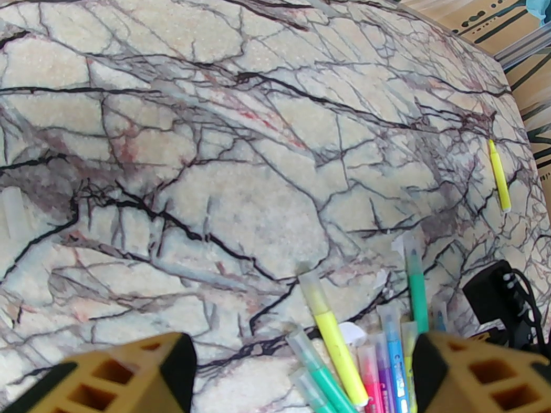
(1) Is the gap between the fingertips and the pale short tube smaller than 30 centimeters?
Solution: Yes.
